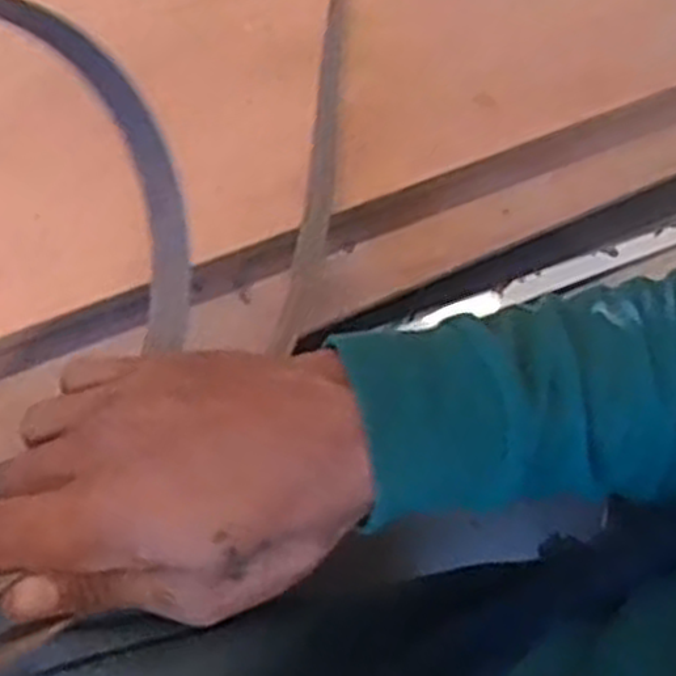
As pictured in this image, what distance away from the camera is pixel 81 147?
54.4cm

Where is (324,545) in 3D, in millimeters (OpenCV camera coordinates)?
(-5, 71, 352)

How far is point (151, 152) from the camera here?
0.413m

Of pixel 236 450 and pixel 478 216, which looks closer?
pixel 236 450

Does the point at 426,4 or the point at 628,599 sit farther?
the point at 426,4

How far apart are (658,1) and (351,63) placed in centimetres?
18.9

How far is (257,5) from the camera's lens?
1.942 feet

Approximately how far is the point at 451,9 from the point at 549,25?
60 mm

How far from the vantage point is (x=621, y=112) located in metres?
0.585

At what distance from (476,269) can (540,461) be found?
25.3 cm

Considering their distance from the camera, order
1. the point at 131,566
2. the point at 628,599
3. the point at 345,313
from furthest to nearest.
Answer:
the point at 345,313 → the point at 628,599 → the point at 131,566

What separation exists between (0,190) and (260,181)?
0.466 feet

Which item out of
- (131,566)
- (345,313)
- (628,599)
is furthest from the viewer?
(345,313)

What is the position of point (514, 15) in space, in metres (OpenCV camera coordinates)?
(0.107, -0.197, 0.606)

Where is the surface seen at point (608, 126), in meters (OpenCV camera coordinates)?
(0.157, -0.123, 0.587)

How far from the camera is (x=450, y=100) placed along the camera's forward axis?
1.893 ft

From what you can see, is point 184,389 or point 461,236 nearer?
point 184,389

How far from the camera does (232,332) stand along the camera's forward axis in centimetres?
56.0

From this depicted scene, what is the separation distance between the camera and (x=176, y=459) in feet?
1.120

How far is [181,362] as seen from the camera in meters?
0.376

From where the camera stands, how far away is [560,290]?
2.023 ft

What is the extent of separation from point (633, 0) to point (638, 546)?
0.321 metres

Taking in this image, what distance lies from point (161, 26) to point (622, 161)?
11.24 inches
